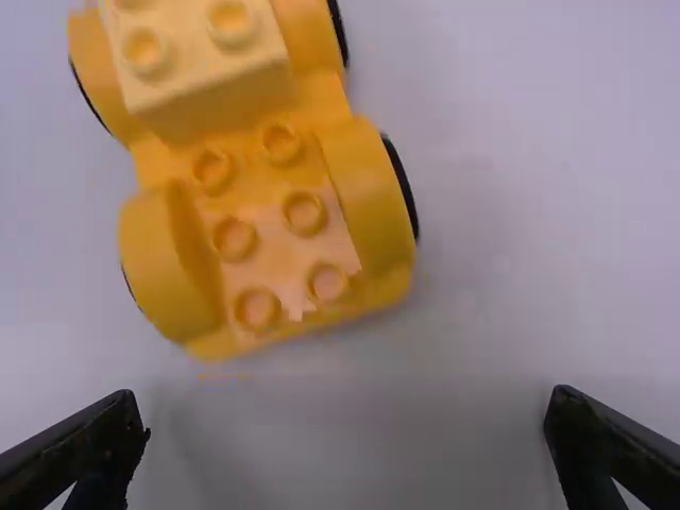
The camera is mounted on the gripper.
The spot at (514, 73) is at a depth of 113 mm.
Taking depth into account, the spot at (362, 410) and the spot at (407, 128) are 75 mm apart.
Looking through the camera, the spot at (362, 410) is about 103 mm away.
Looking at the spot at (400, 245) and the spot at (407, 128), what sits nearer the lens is the spot at (400, 245).
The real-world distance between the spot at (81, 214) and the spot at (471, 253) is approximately 108 mm.
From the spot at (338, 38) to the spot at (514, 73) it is 51 mm.
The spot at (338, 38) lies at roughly 97 mm from the camera.
